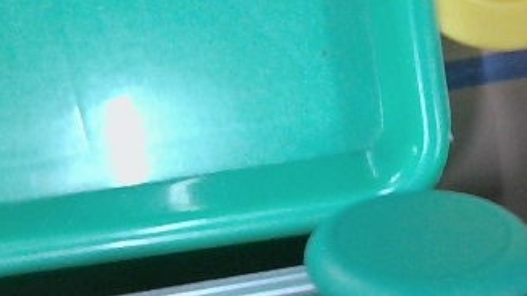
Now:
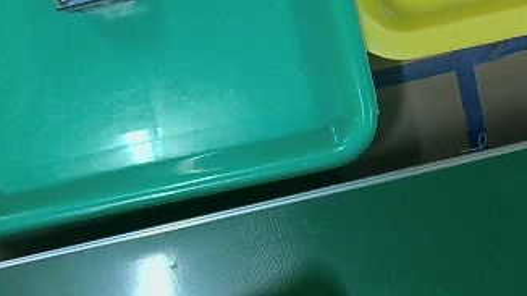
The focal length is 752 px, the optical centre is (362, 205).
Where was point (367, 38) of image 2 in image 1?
[442, 9]
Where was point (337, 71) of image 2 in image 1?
[384, 64]
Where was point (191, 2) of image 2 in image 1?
out of view
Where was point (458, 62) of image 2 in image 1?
out of view
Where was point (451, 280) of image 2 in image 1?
out of view
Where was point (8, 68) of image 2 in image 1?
out of view
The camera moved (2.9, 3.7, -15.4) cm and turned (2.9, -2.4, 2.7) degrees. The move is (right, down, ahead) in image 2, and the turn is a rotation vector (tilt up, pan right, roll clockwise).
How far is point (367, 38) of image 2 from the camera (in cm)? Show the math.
Same point in image 1: (442, 9)
Lens distortion: small
Corrected for the turn = (442, 9) rotated by (-2.9, 2.4, -2.7) degrees = (464, 44)
Disparity in x = 464 - 367 = 97 px
Pixels from centre = 464 - 362 = 102 px
Depth = (focal length · move right - pixels from centre · move ahead) / disparity = (752 · 2.9 - 102 · (-15.4)) / 97 = (2180.8 - (-1570.8)) / 97 = 3751.6 / 97 = 38.7 cm
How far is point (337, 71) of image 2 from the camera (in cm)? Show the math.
Same point in image 1: (384, 64)
Lens distortion: small
Corrected for the turn = (384, 64) rotated by (-2.9, 2.4, -2.7) degrees = (410, 101)
Disparity in x = 410 - 337 = 73 px
Pixels from centre = 410 - 362 = 48 px
Depth = (focal length · move right - pixels from centre · move ahead) / disparity = (752 · 2.9 - 48 · (-15.4)) / 73 = (2180.8 - (-739.2)) / 73 = 2920 / 73 = 40.0 cm
